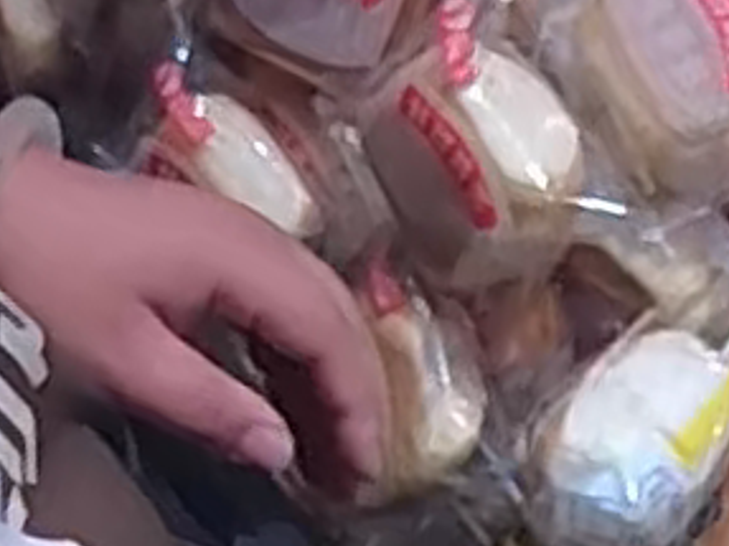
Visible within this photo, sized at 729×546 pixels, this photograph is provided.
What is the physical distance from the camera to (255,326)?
0.498 meters

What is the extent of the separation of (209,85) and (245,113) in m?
0.020

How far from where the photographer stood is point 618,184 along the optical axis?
63.1 centimetres

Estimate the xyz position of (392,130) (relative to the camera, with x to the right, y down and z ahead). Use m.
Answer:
(0.010, -0.053, 0.640)

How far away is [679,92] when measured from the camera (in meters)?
0.628

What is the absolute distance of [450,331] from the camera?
0.660 meters

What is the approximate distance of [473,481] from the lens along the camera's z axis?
64.8 centimetres

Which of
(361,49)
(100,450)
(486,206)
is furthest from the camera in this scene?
(361,49)

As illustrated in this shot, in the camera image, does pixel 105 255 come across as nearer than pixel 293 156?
Yes

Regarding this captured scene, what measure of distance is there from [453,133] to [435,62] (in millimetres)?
29

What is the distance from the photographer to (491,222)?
23.96 inches

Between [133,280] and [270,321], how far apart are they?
0.041 m

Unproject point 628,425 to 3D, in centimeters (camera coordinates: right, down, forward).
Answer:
(9.3, 5.3, 60.2)

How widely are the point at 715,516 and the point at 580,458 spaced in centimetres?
5.8

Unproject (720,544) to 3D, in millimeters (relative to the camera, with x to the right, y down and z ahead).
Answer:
(126, 96, 607)

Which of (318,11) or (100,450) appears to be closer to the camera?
(100,450)

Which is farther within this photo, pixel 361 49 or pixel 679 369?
pixel 361 49

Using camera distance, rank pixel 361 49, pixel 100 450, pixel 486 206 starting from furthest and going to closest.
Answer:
1. pixel 361 49
2. pixel 486 206
3. pixel 100 450

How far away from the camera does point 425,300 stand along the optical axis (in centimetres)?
66.2

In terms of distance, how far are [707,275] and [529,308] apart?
7.1 centimetres

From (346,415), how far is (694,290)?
201 millimetres

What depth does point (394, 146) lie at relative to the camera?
64.0cm

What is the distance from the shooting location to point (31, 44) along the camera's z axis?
763 mm
